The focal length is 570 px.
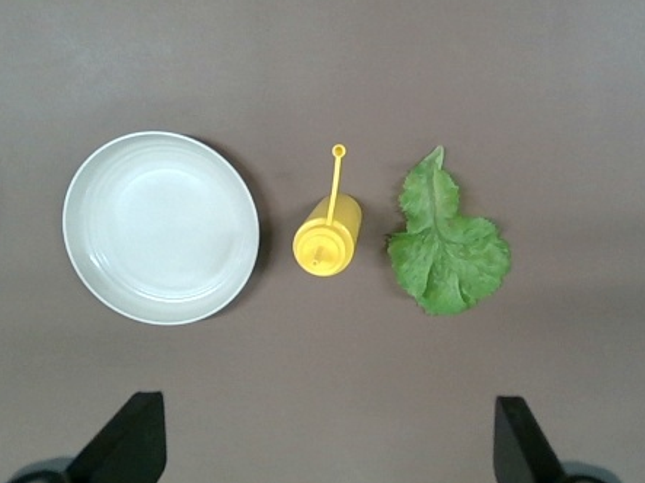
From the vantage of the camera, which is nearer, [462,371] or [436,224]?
[436,224]

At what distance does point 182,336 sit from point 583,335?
429 millimetres

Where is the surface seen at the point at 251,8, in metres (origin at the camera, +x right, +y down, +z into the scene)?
(-0.070, -0.229, 0.544)

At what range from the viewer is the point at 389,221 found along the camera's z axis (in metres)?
0.579

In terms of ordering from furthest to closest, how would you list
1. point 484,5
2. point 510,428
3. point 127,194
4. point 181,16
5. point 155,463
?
1. point 127,194
2. point 181,16
3. point 484,5
4. point 155,463
5. point 510,428

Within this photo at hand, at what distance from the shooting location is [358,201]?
57.7cm

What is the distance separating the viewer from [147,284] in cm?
61.4

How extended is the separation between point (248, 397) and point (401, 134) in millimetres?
332

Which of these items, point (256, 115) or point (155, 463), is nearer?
point (155, 463)

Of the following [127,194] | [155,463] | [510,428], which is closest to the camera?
[510,428]

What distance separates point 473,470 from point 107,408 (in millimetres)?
415

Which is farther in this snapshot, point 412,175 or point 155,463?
point 412,175

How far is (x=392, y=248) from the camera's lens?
57.1cm

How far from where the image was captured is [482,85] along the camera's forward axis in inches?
21.10

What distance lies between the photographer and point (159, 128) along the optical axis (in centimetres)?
58.3

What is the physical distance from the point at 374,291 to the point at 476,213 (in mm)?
134

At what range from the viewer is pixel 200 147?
1.838ft

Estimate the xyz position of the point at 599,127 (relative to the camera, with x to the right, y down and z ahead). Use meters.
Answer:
(0.275, -0.114, 0.532)

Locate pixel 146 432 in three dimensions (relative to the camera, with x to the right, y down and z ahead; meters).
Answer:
(-0.043, 0.047, 0.146)

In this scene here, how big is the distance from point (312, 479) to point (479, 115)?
1.447 feet

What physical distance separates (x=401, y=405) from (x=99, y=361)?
1.097 feet

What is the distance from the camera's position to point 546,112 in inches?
21.04

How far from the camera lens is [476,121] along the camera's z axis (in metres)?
0.545
